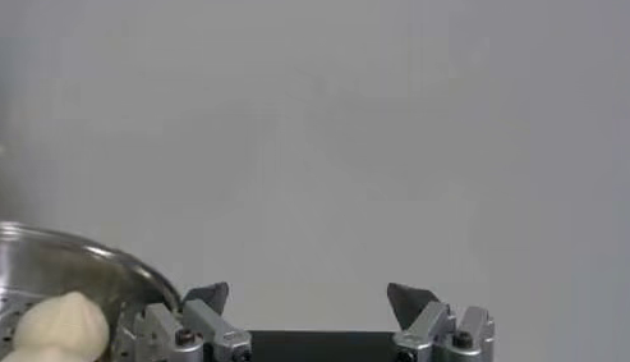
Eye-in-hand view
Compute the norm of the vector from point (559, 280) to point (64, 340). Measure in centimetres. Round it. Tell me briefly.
About 43 centimeters, straight-line.
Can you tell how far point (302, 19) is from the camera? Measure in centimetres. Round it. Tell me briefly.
Roughly 58 centimeters.
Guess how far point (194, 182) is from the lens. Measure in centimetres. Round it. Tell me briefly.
Around 63 centimeters.
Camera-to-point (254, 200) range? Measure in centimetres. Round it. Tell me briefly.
Depth: 57 centimeters.
